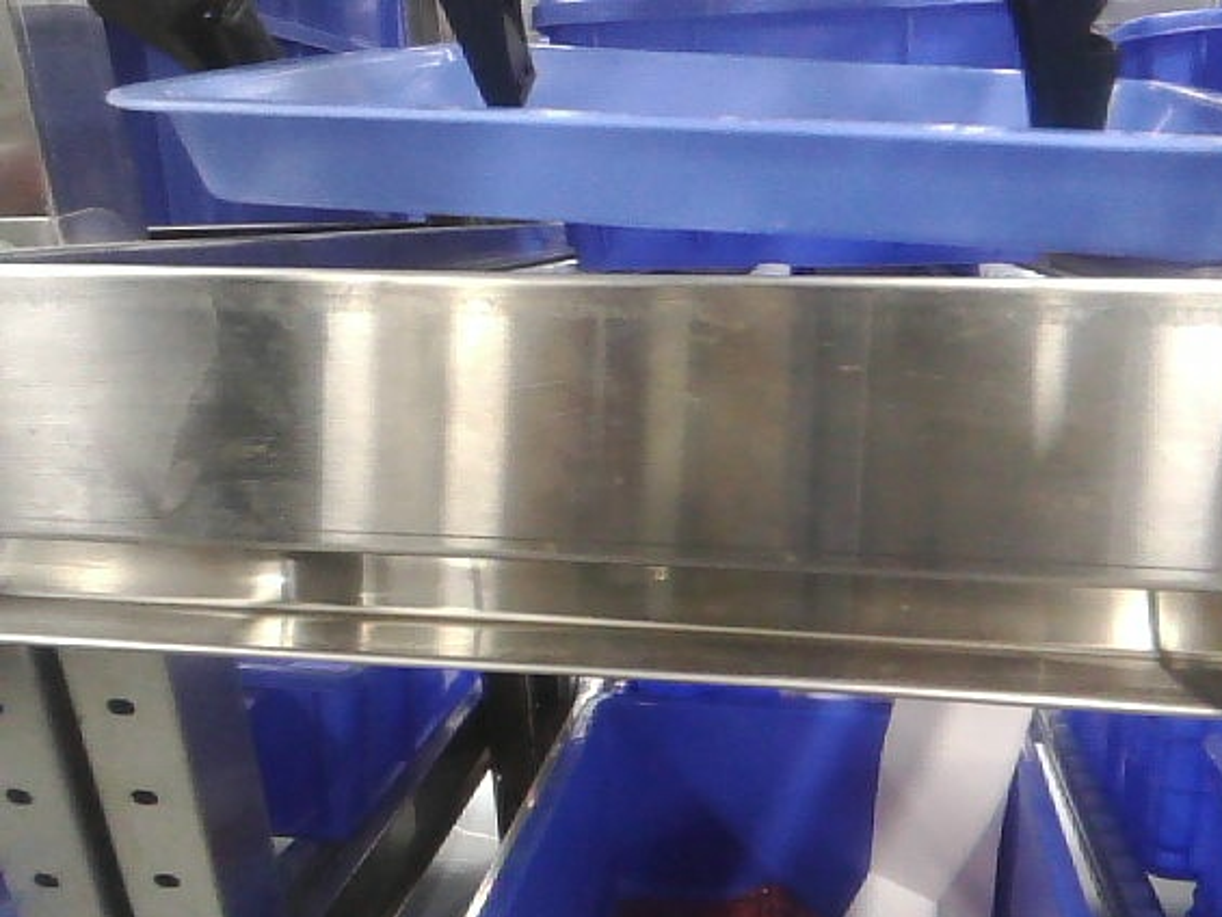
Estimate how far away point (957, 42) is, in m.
0.682
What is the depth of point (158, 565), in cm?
31.0
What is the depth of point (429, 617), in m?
0.301
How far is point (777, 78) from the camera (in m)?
0.477
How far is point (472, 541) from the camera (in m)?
0.260
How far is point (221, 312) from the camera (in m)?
0.255
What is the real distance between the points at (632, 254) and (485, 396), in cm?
52.0
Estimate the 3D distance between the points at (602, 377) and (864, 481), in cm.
6.5
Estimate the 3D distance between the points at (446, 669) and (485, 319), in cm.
9.0
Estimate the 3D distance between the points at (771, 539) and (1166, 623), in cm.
10.9
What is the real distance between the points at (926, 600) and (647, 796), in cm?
65.8
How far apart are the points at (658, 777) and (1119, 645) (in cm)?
65.3
